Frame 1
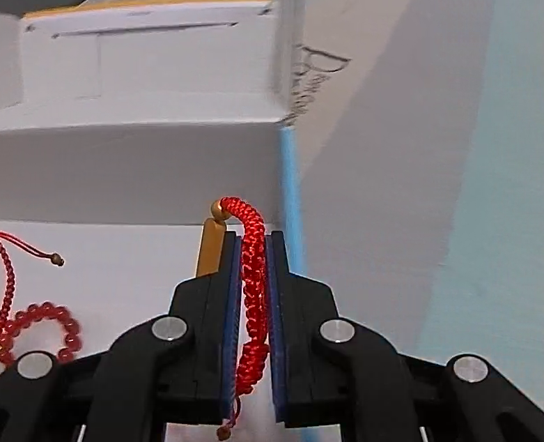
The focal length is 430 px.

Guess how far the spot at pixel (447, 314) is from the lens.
32.1 cm or so.

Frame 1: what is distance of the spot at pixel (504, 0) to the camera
Roughly 62.3 cm.

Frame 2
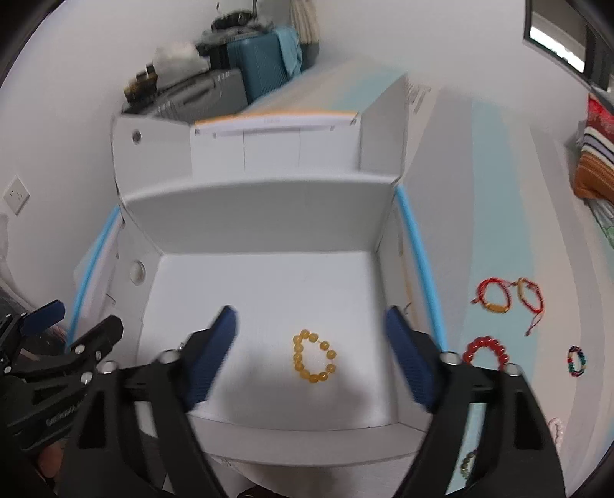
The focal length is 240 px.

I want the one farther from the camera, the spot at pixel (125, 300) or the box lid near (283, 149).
The box lid near (283, 149) is deeper.

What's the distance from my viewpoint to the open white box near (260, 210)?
25.3 cm or so.

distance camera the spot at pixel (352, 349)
Roughly 24.0 cm from the viewpoint.

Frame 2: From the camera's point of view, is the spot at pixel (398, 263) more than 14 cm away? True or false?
True

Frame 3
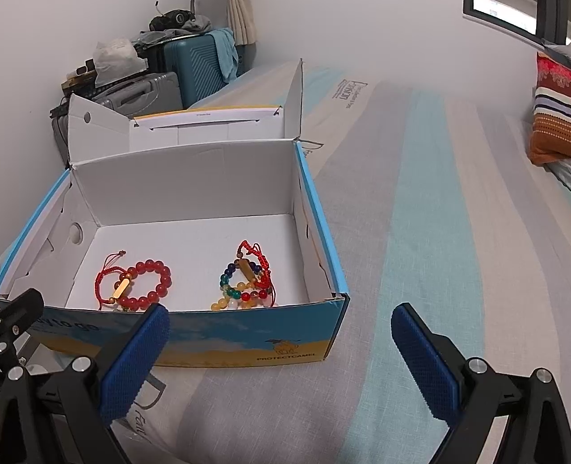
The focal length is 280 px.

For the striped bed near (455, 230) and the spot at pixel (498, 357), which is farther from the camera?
Probably the striped bed near (455, 230).

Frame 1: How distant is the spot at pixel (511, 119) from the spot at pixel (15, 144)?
Estimated: 52.7 cm.

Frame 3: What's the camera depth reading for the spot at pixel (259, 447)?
Looks like 18.5 cm.

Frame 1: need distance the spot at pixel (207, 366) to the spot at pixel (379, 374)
That's roughly 3.0 cm.

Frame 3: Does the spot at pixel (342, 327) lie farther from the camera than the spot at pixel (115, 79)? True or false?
False

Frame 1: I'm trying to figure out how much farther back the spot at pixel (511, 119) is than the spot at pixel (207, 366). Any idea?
By about 38.1 cm.

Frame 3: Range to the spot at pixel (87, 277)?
Roughly 31.0 cm.

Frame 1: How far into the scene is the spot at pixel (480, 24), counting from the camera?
Roughly 58.3 cm.

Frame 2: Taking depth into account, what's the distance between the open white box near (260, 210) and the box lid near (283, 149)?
About 22.1 cm, straight-line.

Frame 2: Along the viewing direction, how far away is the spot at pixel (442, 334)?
Depth: 13.5 cm.

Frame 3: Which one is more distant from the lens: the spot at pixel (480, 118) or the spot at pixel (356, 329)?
My answer is the spot at pixel (480, 118).

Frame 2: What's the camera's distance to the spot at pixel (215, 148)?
It's about 41.2 cm away.

